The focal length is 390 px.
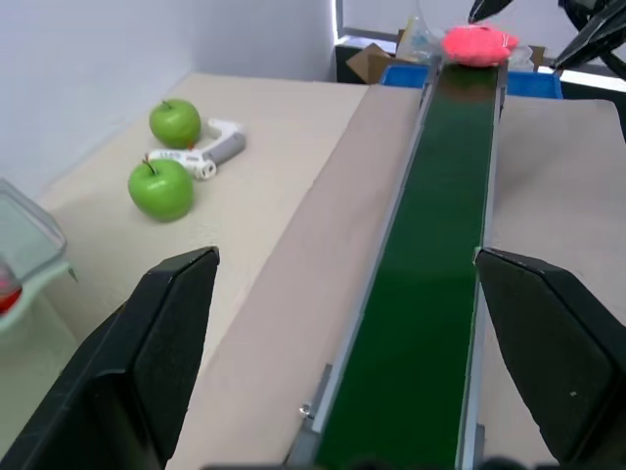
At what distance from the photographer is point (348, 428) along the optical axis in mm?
233

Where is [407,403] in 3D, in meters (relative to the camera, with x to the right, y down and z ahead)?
(0.059, 0.104, 0.238)

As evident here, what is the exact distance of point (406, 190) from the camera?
0.376 m

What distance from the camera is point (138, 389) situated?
0.060 m

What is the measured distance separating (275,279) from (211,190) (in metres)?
0.179

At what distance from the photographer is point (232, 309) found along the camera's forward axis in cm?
37.3

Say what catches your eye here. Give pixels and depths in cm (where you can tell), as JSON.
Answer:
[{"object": "toy", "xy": [478, 44], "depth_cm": 54.1}, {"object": "conveyor belt", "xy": [430, 264]}]

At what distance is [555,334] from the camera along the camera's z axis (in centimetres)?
7.1

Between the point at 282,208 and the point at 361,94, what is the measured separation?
0.300 meters

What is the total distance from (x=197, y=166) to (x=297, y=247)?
0.622 ft

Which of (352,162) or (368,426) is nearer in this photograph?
(368,426)

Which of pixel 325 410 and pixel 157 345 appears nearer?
pixel 157 345

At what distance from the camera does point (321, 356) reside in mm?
331

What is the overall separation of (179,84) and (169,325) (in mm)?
780

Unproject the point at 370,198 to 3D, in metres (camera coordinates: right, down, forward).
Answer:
(0.070, -0.046, 0.470)

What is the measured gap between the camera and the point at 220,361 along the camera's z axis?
336mm

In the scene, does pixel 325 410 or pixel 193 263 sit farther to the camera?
pixel 325 410

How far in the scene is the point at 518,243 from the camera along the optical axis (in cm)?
39.7
